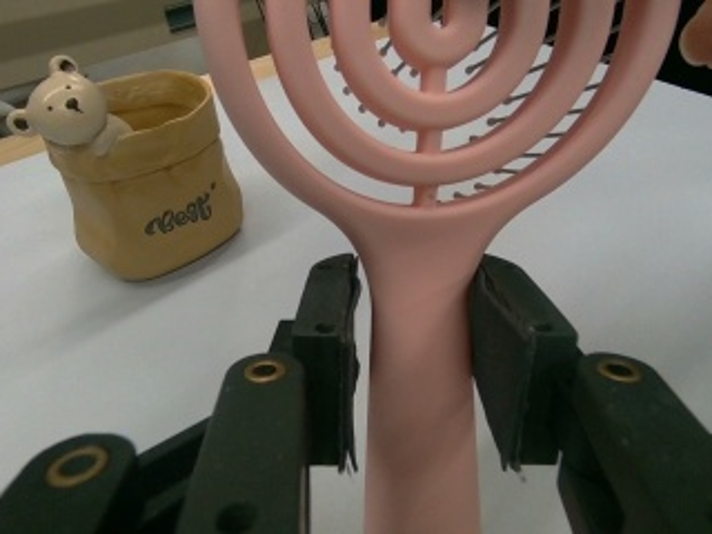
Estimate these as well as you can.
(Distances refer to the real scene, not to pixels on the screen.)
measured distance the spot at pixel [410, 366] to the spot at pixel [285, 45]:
5.7cm
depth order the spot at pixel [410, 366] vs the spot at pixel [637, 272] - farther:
the spot at pixel [637, 272]
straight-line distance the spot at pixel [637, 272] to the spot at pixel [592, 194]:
6.6cm
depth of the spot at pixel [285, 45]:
7.3cm
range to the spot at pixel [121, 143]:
19.7cm
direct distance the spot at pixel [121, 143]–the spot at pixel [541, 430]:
19.2cm
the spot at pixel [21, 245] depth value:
27.0cm
